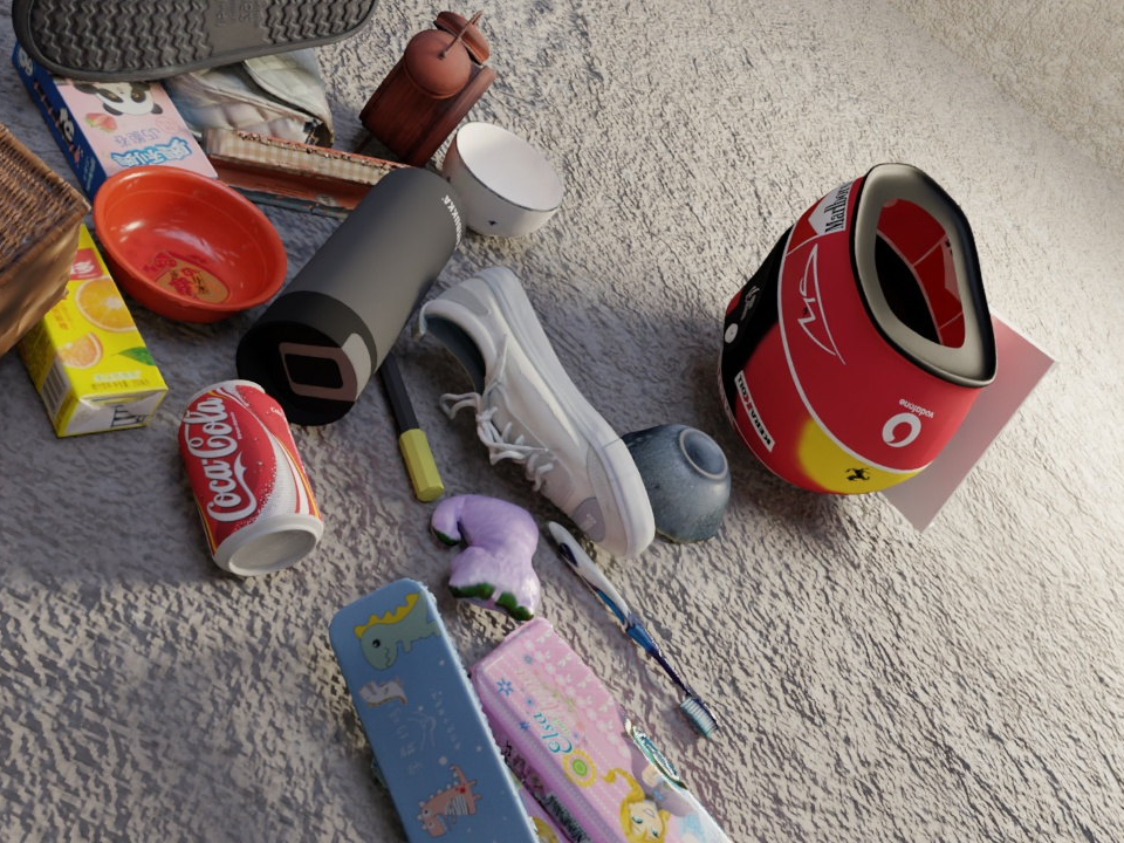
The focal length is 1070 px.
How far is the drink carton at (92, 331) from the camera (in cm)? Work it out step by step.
Edges: (80, 228), (165, 397)
Real size across the view ~ 11.3 cm
Apparent size = sqrt((165 - 80)**2 + (397 - 228)**2) = 189 px
Depth = focal length * real size / apparent size = 1070 * 11.3 / 189 = 64.0 cm
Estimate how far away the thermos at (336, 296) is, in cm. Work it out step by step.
Edges: (450, 185), (272, 396)
Real size across the view ~ 20.0 cm
Apparent size = sqrt((450 - 272)**2 + (396 - 185)**2) = 276 px
Depth = focal length * real size / apparent size = 1070 * 20.0 / 276 = 77.5 cm
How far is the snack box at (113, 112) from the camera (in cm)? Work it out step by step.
Edges: (13, 48), (216, 176)
Real size across the view ~ 17.6 cm
Apparent size = sqrt((216 - 13)**2 + (176 - 48)**2) = 240 px
Depth = focal length * real size / apparent size = 1070 * 17.6 / 240 = 78.5 cm
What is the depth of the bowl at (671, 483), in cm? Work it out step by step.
Edges: (666, 423), (708, 539)
Real size across the view ~ 10.0 cm
Apparent size = sqrt((708 - 666)**2 + (539 - 423)**2) = 123 px
Depth = focal length * real size / apparent size = 1070 * 10.0 / 123 = 87.0 cm
